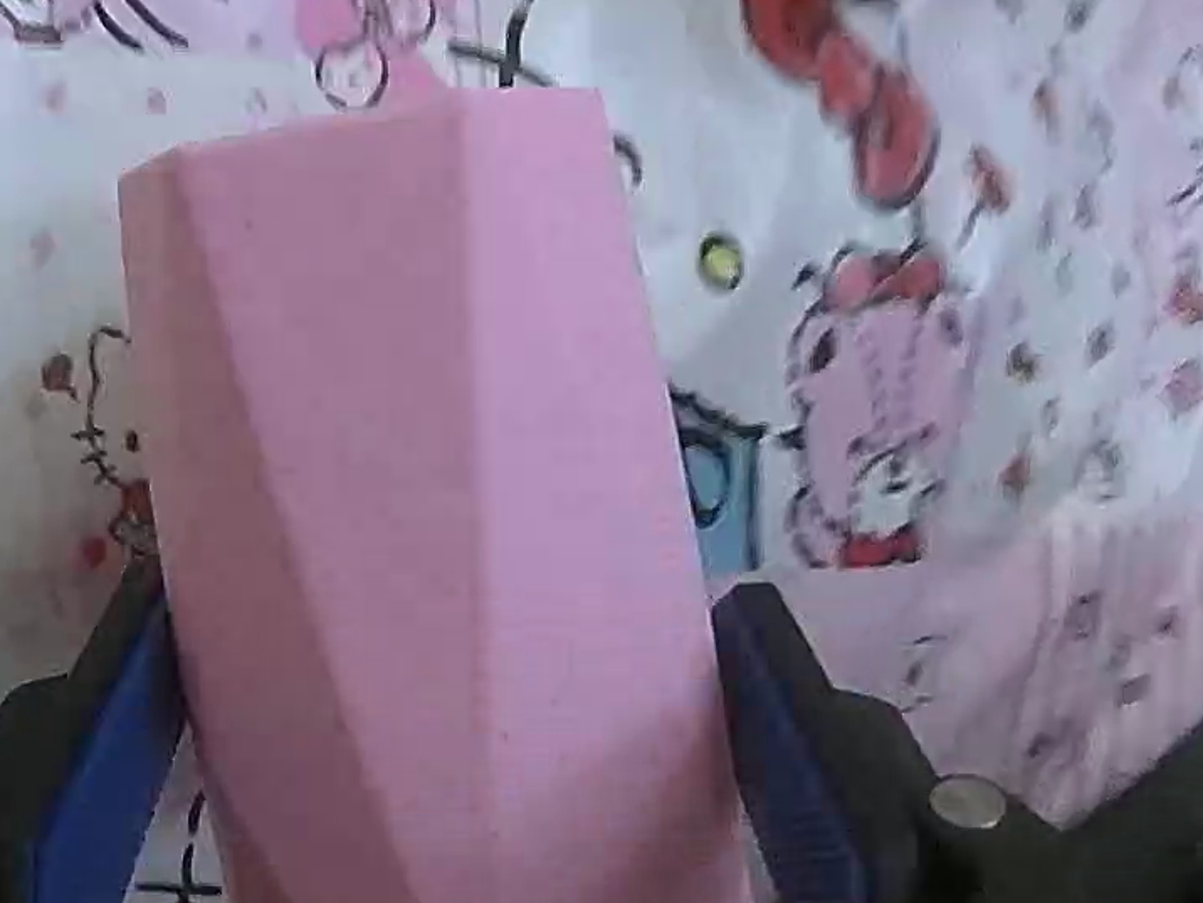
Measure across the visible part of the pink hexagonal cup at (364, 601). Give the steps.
Physical size ~ 5.2 cm
Edges: (179, 637), (693, 539)
Apparent size = sqrt((693 - 179)**2 + (637 - 539)**2) = 523 px
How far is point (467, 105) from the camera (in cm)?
8.8
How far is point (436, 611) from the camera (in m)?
0.089
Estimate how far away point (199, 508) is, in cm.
9.7
